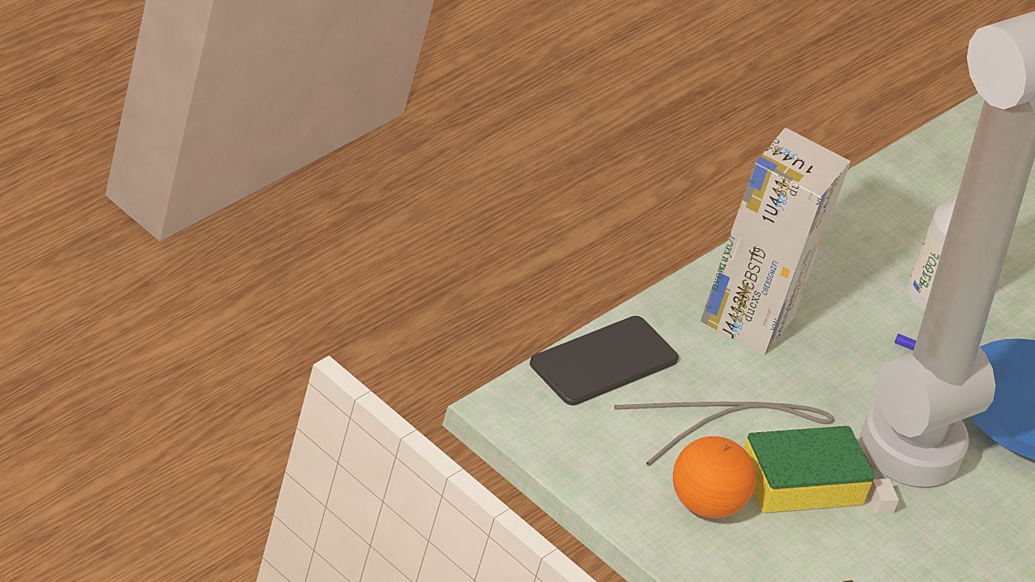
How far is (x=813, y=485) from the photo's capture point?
13.227ft

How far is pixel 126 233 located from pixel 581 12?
0.863 meters

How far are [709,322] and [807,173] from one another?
0.700 ft

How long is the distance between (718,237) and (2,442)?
1.088 meters

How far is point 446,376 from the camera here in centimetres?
539.6

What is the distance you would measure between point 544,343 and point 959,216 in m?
1.587

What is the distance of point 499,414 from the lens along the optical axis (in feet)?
13.316

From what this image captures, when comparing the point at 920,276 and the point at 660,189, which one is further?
the point at 660,189

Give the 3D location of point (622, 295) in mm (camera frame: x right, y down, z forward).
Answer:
(138, 5, 5582)

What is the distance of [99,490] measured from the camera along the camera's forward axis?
511.8cm

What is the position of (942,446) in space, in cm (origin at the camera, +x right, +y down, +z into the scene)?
(41.0, 15.0, 411.1)

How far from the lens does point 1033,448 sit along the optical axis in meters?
4.178

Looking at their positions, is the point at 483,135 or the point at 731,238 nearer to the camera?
the point at 731,238

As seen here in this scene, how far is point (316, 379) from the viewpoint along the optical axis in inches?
150.08

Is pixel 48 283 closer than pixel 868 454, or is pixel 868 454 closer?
pixel 868 454

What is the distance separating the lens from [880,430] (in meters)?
4.108

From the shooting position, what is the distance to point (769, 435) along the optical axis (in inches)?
159.93
